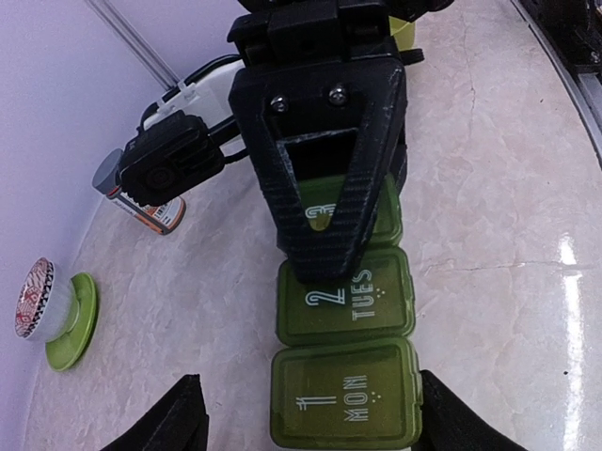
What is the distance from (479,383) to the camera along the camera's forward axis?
164 mm

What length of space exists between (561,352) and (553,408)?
3.4 cm

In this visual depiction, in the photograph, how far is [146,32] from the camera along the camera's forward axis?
2.022ft

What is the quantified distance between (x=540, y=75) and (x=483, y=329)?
257mm

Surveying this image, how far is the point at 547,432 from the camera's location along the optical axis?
0.417 feet

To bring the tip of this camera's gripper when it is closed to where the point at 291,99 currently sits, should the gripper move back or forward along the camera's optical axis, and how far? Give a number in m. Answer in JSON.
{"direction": "forward", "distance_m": 0.018}

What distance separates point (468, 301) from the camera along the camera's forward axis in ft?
0.63

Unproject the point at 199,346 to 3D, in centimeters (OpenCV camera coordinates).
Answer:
(-9.1, 10.7, 27.3)

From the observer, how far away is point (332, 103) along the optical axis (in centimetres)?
11.1

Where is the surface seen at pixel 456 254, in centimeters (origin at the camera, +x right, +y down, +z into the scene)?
(10.7, 1.9, 21.3)

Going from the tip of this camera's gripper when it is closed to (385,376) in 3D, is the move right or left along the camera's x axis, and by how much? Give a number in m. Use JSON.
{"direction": "right", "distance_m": 0.021}

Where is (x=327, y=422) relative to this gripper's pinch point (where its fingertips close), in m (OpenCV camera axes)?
(0.006, 0.002, -0.016)

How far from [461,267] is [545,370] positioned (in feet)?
0.30

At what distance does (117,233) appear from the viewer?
17.66 inches

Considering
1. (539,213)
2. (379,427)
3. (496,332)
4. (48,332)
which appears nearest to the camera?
(379,427)

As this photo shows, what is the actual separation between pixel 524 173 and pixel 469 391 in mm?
164

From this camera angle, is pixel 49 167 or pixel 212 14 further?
pixel 212 14

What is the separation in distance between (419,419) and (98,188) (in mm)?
352

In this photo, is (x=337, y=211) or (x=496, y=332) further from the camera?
(x=496, y=332)

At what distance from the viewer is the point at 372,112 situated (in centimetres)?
10.2

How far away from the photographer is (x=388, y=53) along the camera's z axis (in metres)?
0.11

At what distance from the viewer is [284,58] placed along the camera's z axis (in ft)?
0.38

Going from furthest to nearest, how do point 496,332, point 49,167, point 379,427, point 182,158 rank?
point 49,167 → point 496,332 → point 182,158 → point 379,427

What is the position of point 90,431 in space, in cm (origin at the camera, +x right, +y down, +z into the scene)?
(-24.5, 23.8, 27.8)

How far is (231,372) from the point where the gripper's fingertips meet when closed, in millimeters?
175

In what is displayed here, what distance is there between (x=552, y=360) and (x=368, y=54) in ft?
0.64
